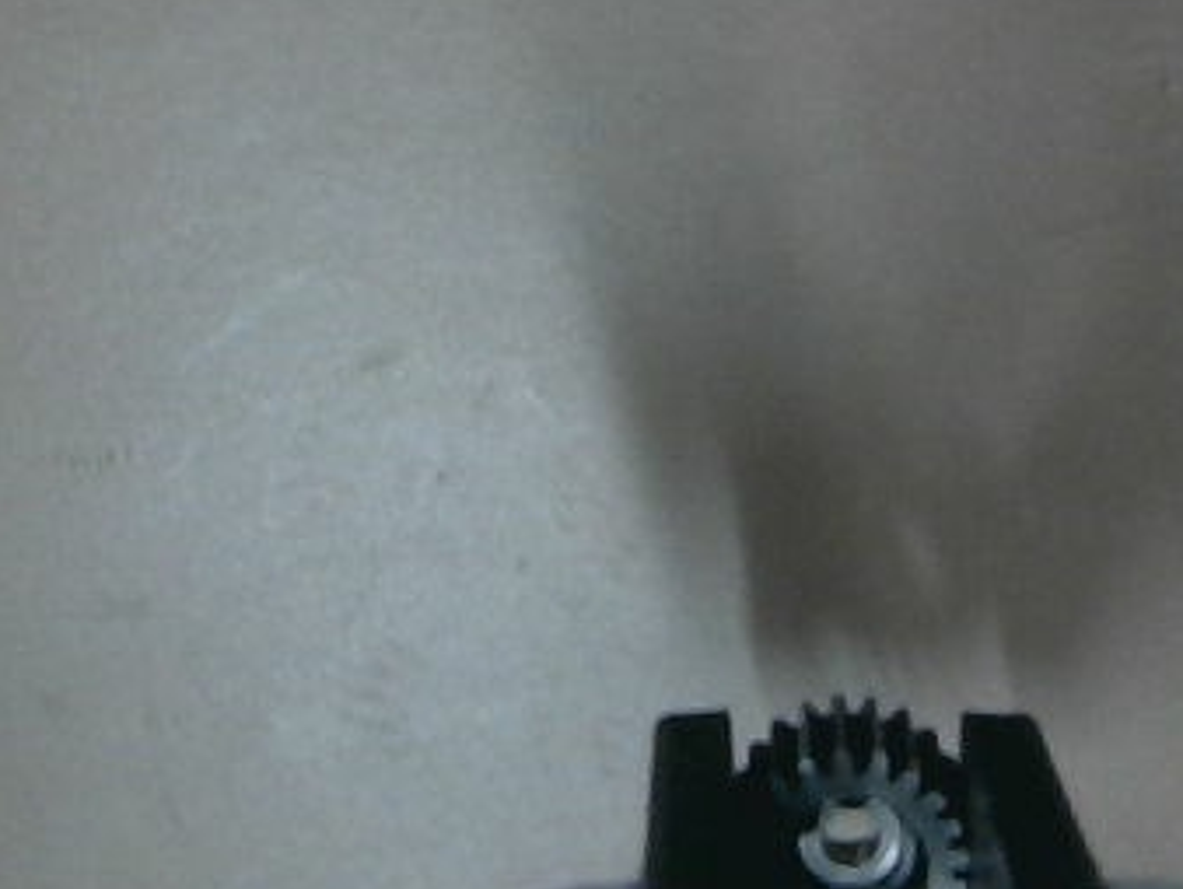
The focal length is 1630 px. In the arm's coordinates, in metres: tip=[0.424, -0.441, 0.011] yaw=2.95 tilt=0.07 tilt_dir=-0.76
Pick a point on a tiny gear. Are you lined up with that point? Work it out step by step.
Tiny gear: pixel (869, 862)
Spot straight below the gripper: (844, 816)
Error right in the image: about 0.002 m
Error up in the image: about 0.000 m
Image right, in the arm's axes = (cos(yaw), sin(yaw)) = (cos(2.95), sin(2.95)) = (-0.982, 0.190)
Image up, in the arm's axes = (-sin(yaw), cos(yaw)) = (-0.190, -0.982)
Move = error right * image right + error up * image up = 0.002 * (-0.982, 0.190) + 0.000 * (-0.190, -0.982) = (-0.002, 0.000) m
Target = tip + move = (0.424, -0.441) + (-0.002, 0.000) = (0.422, -0.441) m
Distance to move = sqrt((-0.002)^2 + 0.000^2) = 0.002 m
Lined up (within 0.02 m)? 0.002 < 0.02, so yes
